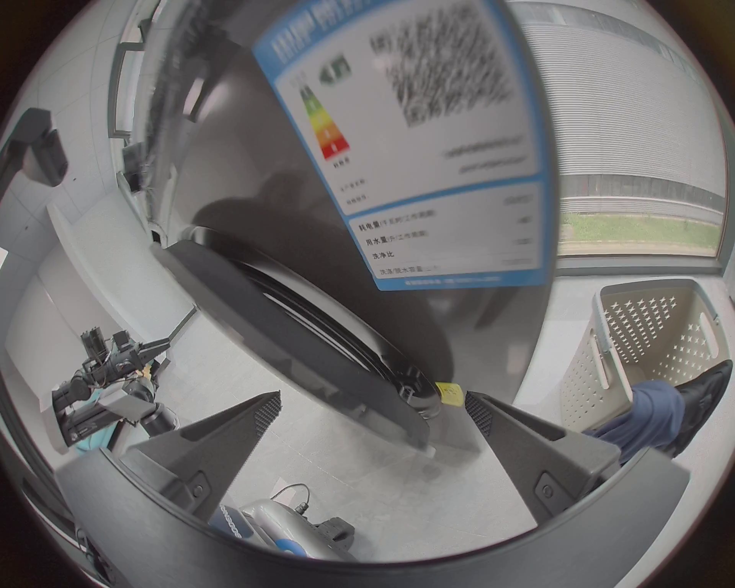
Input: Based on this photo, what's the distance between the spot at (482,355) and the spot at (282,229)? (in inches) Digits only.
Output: 5
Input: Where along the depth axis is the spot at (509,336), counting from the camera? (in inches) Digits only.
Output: 3
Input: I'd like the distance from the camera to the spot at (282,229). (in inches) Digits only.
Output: 3
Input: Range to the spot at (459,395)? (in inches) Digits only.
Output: 6
